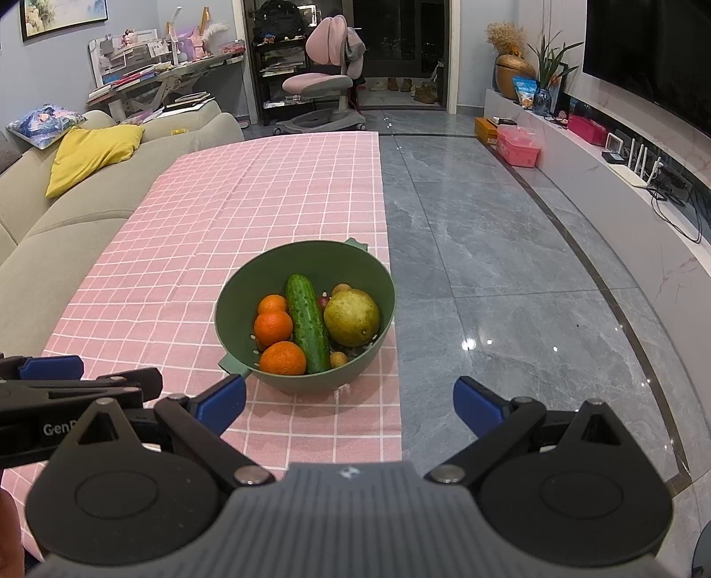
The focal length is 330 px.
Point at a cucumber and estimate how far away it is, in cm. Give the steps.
Location: (309, 330)
Edge pixels: (294, 325), (322, 320)
Span in the image = sqrt((322 - 294)^2 + (325 - 320)^2) = 28 px
True span: about 3.2 cm
Depth = focal length * true span / span in the image = 330 * 3.2 / 28 = 37.7 cm
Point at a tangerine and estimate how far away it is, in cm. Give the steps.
Location: (285, 358)
Edge pixels: (261, 357), (306, 358)
Span in the image = sqrt((306 - 261)^2 + (358 - 357)^2) = 45 px
True span: about 4.4 cm
Depth = focal length * true span / span in the image = 330 * 4.4 / 45 = 32.3 cm
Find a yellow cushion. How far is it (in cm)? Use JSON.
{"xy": [85, 151], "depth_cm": 98.8}
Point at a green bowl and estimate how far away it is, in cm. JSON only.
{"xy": [329, 263], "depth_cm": 42.4}
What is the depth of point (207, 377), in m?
0.38
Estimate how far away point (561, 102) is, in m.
1.54
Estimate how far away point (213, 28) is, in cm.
187.9
